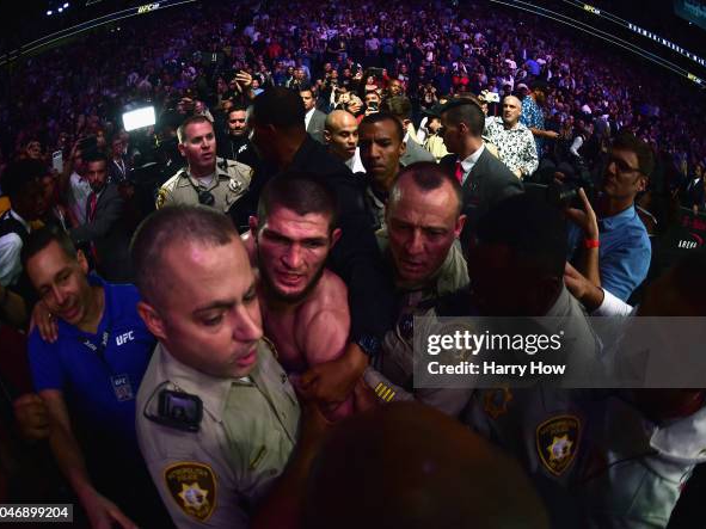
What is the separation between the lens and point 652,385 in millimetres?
1134

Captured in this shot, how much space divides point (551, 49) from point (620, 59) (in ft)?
7.25

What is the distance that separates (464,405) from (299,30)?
15193 mm

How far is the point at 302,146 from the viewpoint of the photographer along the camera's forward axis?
2359 millimetres

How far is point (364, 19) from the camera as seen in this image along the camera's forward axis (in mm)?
15880

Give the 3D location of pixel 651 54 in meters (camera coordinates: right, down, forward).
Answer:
(9.27, -6.53, 15.73)

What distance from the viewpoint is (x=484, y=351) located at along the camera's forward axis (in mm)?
1428

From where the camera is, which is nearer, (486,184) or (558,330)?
(558,330)

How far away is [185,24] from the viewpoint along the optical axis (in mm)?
15219

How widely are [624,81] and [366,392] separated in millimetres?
17368

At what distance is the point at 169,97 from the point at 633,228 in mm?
10185

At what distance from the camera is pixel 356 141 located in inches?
162

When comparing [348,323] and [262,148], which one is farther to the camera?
[262,148]

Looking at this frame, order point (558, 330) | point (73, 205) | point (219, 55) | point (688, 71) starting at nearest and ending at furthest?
1. point (558, 330)
2. point (73, 205)
3. point (219, 55)
4. point (688, 71)

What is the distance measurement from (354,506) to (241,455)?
0.77 m

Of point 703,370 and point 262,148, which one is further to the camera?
point 262,148

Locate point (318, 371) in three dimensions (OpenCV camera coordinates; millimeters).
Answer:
(-104, 322, 1506)

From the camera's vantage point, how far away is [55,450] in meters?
1.66

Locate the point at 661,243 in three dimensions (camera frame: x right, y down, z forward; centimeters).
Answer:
(261, -18, 429)

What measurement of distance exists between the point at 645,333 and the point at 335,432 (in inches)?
37.2

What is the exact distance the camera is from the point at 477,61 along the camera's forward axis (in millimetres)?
14297

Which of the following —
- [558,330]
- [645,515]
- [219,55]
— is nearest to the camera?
[645,515]

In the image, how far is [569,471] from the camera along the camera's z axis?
1.23 meters
